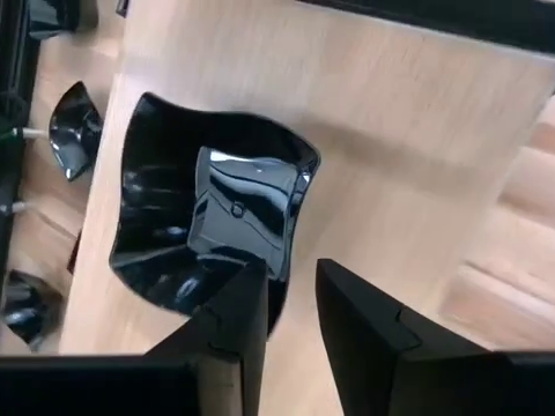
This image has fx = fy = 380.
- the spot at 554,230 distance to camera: 24.8 cm.
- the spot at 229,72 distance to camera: 17.7 cm.
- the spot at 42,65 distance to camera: 45.0 cm.
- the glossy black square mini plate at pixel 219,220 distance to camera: 15.2 cm.
